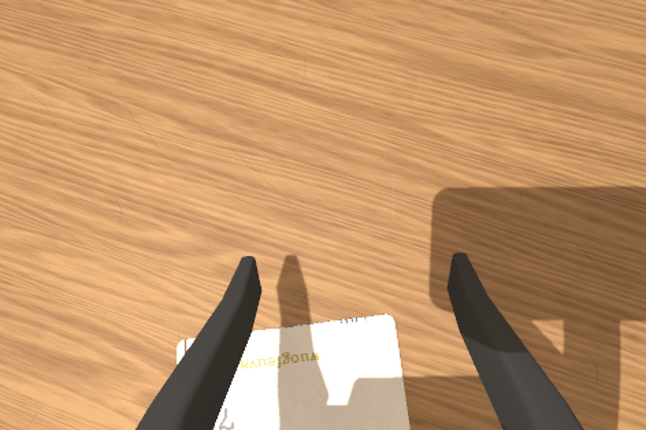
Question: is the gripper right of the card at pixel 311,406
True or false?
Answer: True

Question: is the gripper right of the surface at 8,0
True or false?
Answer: True

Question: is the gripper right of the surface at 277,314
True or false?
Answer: True

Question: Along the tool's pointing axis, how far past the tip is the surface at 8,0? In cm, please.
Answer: 11.5 centimeters

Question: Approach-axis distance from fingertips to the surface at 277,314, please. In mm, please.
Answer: 7 millimeters

